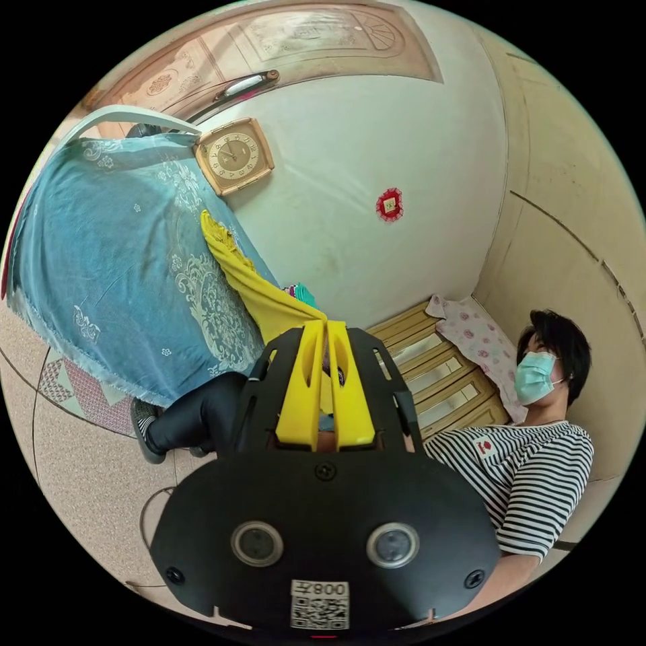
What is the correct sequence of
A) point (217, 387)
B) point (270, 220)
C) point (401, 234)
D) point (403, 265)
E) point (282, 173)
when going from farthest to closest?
point (403, 265), point (401, 234), point (270, 220), point (282, 173), point (217, 387)

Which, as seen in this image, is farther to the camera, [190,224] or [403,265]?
[403,265]

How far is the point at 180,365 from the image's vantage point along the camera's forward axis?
403mm

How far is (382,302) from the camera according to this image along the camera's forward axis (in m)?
2.298

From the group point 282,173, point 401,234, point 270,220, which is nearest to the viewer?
point 282,173

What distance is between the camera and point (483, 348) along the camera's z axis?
190.6cm

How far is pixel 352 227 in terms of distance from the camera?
1.431 metres

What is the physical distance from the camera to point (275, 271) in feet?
5.006

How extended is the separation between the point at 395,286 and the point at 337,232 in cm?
106.3

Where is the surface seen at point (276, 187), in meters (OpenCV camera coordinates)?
(-0.335, -0.928, 1.022)

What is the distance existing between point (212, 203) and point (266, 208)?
0.442 meters

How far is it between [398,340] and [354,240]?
1.384m

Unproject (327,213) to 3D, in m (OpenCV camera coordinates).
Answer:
(0.005, -0.862, 1.279)

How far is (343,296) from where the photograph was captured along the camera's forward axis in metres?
2.013

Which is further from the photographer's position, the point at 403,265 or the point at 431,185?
the point at 403,265

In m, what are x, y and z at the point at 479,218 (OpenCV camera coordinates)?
(1.907, -1.360, 1.640)

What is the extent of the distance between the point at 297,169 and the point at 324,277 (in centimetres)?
96.9

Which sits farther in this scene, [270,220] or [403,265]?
[403,265]

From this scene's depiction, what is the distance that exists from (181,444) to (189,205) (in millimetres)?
867

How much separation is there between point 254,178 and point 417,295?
2.348 meters

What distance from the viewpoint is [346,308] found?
2180 millimetres

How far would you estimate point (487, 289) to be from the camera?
246.6 cm

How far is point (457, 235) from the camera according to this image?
1.783 meters
